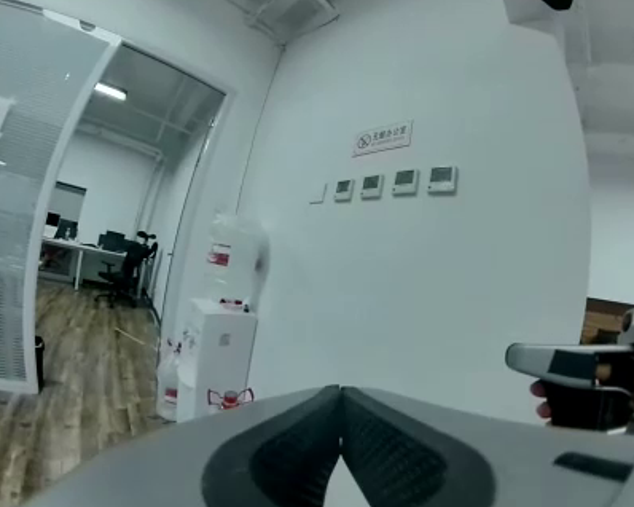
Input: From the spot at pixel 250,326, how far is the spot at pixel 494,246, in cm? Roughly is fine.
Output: 110 centimeters
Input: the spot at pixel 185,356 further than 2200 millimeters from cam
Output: no
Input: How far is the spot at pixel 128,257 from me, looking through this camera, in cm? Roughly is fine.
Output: 318 centimeters
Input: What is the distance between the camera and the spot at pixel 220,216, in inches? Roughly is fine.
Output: 45 inches
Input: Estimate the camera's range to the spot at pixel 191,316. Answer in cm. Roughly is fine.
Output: 113 centimeters
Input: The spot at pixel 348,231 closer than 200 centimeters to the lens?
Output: yes
